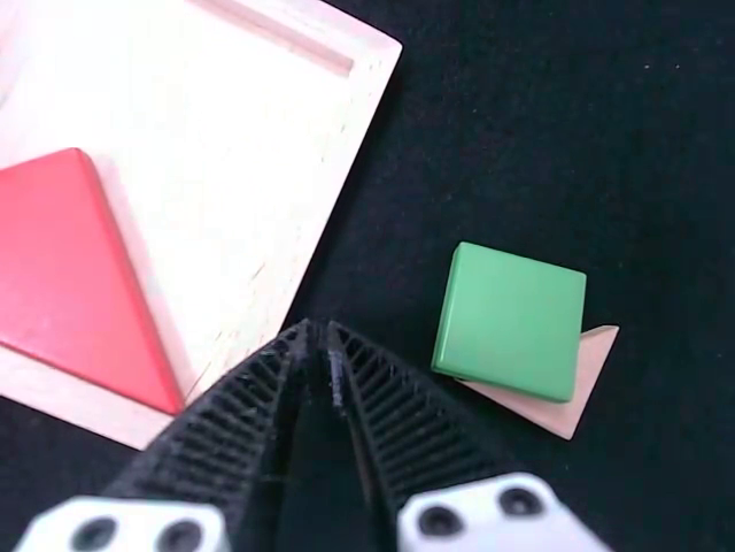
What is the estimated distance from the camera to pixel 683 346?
6.15 inches

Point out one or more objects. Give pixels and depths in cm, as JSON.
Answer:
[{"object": "red triangle", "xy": [64, 276], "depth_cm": 12.7}, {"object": "square wooden tray", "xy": [248, 150], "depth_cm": 13.9}, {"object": "tan triangle", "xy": [589, 373], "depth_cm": 14.2}, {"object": "green square", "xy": [510, 322], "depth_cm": 13.3}]

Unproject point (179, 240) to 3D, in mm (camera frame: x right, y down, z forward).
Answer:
(-47, -7, 135)

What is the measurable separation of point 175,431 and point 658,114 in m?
0.161

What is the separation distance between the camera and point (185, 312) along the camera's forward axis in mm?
133

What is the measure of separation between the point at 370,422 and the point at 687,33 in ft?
0.524

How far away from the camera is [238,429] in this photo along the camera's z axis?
9.2cm

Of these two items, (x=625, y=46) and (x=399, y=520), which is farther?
(x=625, y=46)

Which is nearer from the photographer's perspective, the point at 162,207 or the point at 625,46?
the point at 162,207

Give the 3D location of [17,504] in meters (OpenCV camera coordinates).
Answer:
(-0.083, 0.057, 0.125)

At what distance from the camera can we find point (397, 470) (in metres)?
0.085

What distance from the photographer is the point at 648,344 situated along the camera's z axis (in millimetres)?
154

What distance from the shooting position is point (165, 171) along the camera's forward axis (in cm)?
13.5

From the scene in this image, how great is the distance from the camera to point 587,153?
0.156 meters

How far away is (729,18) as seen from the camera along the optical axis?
16.8 centimetres

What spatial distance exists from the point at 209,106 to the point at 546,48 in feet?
0.326

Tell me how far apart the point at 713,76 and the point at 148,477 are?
0.191 m
